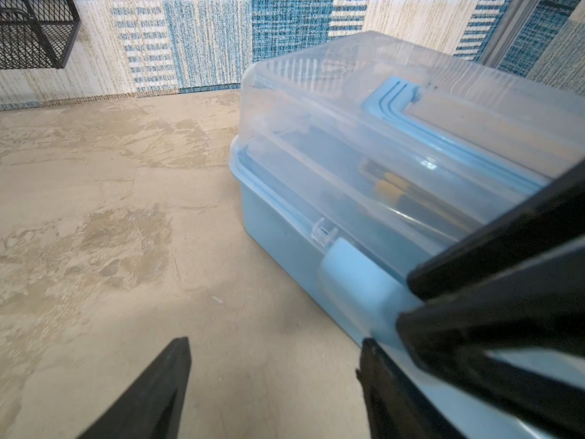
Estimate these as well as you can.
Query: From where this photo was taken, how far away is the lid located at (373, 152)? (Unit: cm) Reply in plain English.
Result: The lid located at (373, 152) has a depth from the camera of 10.7 centimeters.
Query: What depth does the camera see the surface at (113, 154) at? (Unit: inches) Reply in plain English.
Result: From where the picture was taken, the surface at (113, 154) is about 10.5 inches away.
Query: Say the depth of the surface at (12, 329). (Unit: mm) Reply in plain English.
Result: From the lens, the surface at (12, 329) is about 151 millimeters away.
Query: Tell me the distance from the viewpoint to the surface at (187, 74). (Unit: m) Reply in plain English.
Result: The camera is separated from the surface at (187, 74) by 0.391 meters.
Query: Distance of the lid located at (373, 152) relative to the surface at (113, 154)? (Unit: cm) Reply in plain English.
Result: The 3D distance between the surface at (113, 154) and the lid located at (373, 152) comes to 29.2 centimeters.
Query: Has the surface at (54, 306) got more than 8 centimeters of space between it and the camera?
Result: yes
